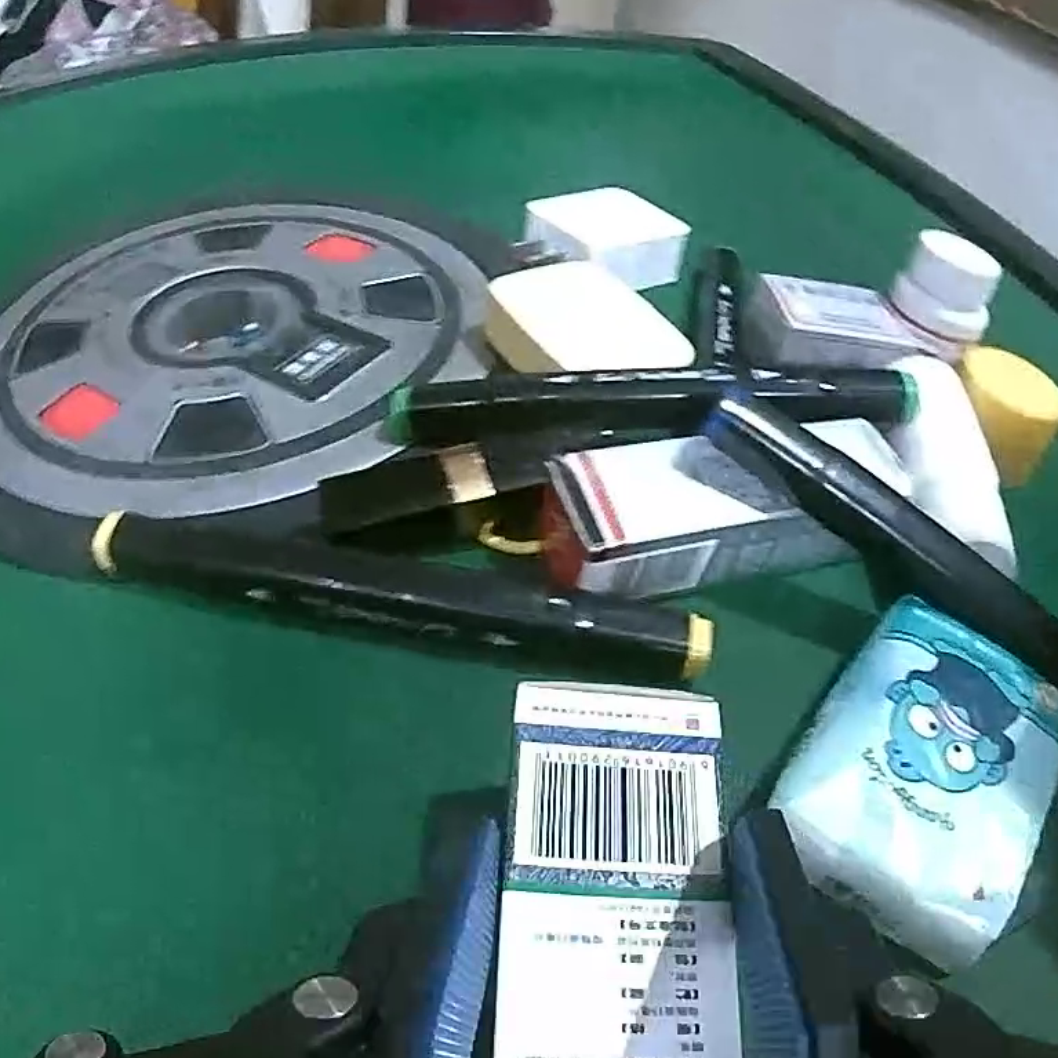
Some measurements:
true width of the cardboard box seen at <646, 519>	4 cm
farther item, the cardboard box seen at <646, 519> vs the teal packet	the cardboard box
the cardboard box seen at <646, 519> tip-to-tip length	6 cm
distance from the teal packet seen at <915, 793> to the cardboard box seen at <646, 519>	9 cm
